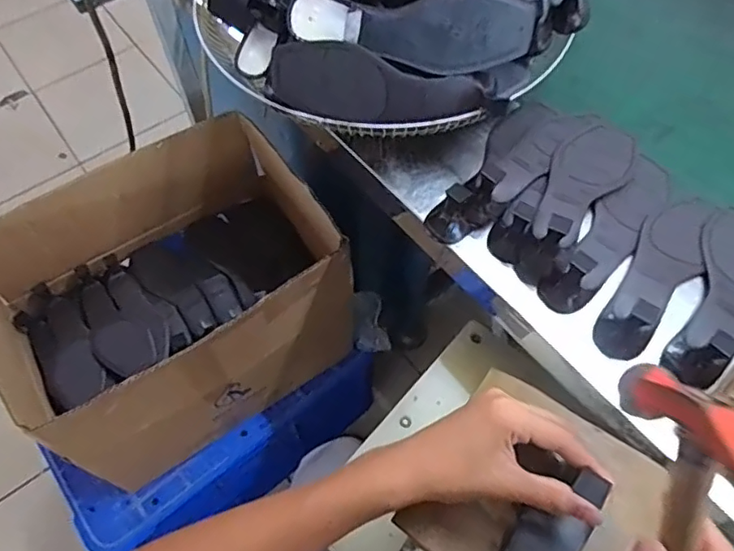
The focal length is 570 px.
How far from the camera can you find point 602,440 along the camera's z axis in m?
0.439

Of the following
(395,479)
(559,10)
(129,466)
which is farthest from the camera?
(129,466)

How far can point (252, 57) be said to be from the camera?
62.8 centimetres

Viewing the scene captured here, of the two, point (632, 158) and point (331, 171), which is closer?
point (632, 158)

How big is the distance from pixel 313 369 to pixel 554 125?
564mm

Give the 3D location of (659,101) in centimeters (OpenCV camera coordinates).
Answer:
(36.3, -21.7, 72.8)

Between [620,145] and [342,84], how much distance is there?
0.313 m

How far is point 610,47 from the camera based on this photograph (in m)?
0.786

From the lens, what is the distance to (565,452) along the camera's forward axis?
0.386 metres

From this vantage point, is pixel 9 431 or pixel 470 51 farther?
pixel 9 431

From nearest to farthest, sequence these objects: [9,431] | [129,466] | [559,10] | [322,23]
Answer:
[322,23] < [559,10] < [129,466] < [9,431]

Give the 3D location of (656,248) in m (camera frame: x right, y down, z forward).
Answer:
(0.279, -0.026, 0.566)

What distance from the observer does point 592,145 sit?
631 millimetres

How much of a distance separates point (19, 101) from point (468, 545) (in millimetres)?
1923

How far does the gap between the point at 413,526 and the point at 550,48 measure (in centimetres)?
51.0

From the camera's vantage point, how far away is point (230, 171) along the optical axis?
92.7 centimetres

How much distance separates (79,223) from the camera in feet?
2.706

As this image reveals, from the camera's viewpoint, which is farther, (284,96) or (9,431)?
(9,431)

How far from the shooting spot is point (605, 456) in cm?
43.3

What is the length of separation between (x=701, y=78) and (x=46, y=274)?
0.962m

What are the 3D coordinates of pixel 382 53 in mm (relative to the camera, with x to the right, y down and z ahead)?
(14, -215, 552)

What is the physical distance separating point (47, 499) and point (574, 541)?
1.242 metres

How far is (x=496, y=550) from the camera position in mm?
406
